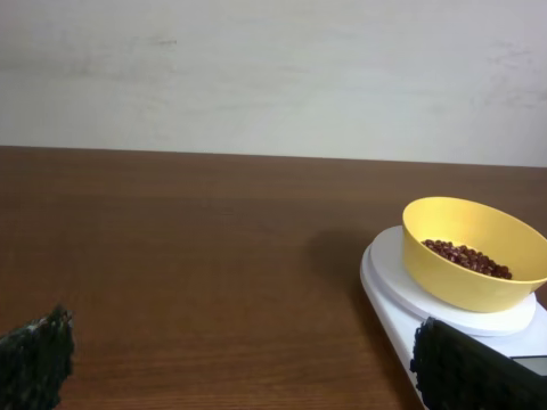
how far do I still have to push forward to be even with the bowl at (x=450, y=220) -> 9.8 in or so.
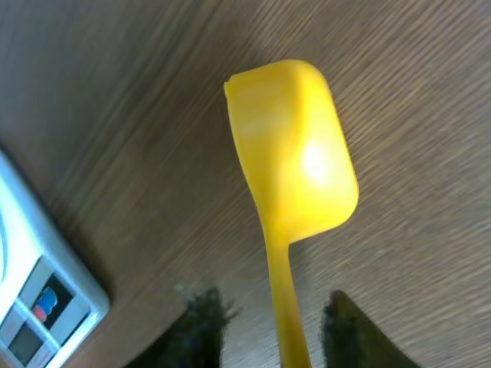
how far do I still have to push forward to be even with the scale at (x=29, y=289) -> 5.0 in or so.
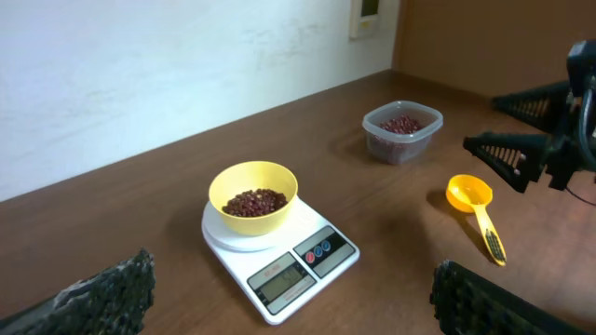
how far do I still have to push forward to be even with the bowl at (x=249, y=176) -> 13.3 in or so.
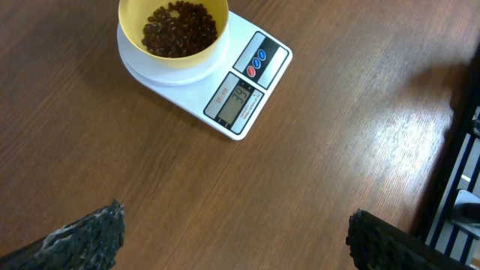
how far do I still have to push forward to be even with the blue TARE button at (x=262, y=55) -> 10.9 in or so.
